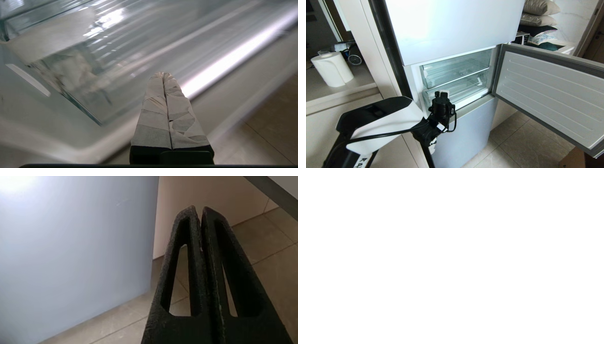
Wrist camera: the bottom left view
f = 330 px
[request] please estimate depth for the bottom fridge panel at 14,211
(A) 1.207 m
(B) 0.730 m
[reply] B
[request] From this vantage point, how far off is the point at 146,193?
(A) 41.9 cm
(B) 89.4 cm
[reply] B
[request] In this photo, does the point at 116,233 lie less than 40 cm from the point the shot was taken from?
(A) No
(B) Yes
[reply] A
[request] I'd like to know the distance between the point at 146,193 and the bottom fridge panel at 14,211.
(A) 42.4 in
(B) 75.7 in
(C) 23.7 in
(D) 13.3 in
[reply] D
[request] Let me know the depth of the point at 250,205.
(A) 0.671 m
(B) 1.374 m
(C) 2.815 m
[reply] B
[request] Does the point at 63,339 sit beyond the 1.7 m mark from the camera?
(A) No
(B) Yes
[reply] A
